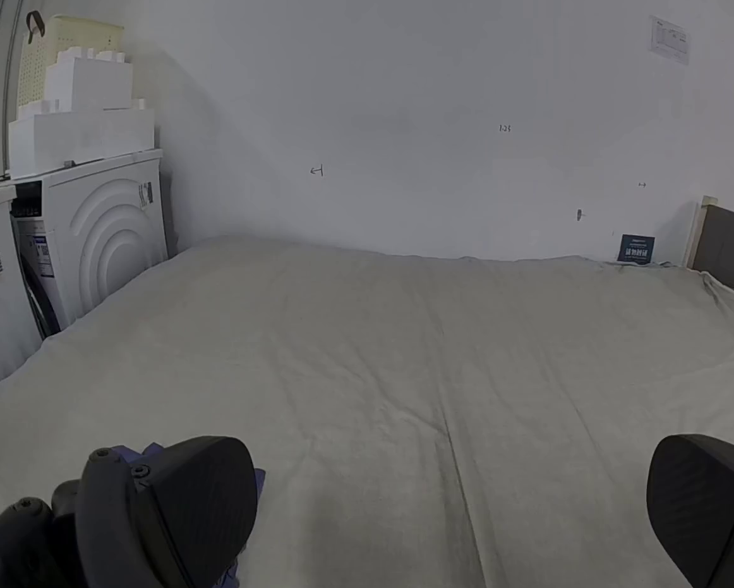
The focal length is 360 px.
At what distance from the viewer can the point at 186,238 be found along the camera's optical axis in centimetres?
139.0

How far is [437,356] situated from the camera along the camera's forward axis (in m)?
0.658

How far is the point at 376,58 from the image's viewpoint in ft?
3.394

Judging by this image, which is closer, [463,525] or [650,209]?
[463,525]

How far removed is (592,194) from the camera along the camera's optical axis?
3.678 feet

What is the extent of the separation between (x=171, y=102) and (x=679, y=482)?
1612mm

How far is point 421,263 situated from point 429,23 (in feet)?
2.686

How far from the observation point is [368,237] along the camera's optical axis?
1293 millimetres

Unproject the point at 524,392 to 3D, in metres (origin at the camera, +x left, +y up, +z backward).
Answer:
(-0.260, -0.173, -0.556)

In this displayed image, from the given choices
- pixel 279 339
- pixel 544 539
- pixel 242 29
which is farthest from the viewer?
pixel 242 29

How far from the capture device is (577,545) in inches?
11.79

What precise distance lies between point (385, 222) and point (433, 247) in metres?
0.196

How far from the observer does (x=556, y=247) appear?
1223mm

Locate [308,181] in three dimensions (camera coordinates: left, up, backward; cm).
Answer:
(21.9, 39.1, -123.8)

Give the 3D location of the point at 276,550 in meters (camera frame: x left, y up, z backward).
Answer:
(0.115, -0.280, -0.332)

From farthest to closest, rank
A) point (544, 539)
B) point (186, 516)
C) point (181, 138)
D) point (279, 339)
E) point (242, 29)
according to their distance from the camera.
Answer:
point (181, 138)
point (242, 29)
point (279, 339)
point (544, 539)
point (186, 516)

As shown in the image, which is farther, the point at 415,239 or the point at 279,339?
the point at 415,239

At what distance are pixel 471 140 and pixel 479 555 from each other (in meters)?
1.163

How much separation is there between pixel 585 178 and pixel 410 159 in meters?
0.658

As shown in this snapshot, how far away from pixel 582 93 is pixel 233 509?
55.67 inches

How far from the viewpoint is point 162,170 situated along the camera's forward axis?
1.286 metres

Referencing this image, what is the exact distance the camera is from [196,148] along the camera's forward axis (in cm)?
123.8
